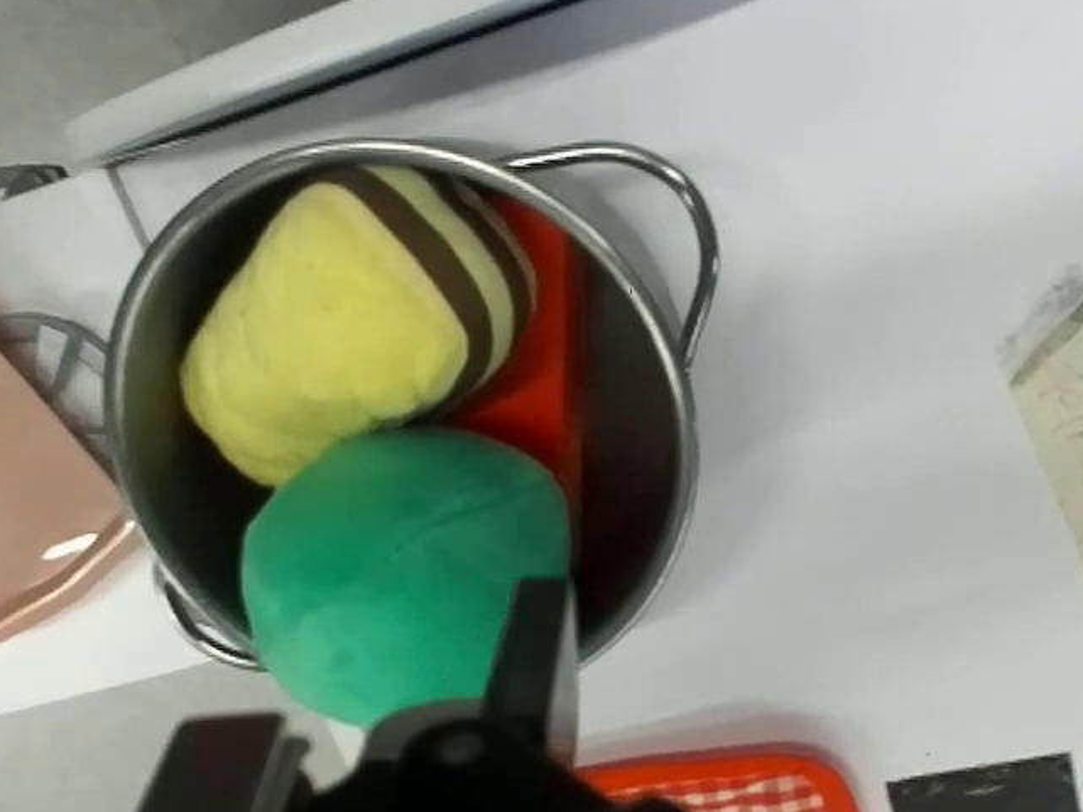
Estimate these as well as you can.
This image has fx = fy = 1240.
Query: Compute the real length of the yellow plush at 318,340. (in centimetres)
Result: I make the yellow plush at 318,340 about 7.9 centimetres.
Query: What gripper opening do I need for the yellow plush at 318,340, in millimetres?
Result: The yellow plush at 318,340: about 47 millimetres.
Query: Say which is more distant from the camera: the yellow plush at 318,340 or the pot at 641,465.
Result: It would be the pot.
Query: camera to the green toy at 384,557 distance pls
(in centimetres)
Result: I'd say 22.9 centimetres.
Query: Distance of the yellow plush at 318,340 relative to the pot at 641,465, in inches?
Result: Around 2.9 inches, point to point.
